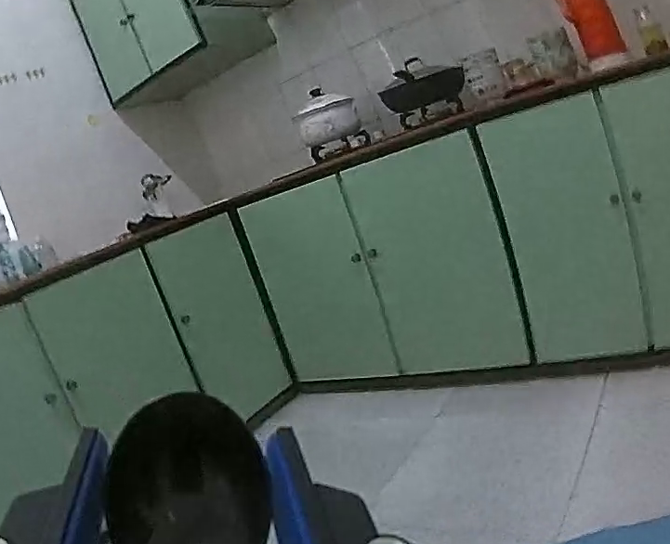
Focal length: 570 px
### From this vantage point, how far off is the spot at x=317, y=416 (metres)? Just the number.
1.898

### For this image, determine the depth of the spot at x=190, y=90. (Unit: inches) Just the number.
99.5

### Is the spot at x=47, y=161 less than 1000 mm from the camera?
no

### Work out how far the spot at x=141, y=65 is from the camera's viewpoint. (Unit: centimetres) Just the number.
211.1

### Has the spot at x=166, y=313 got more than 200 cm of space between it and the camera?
no

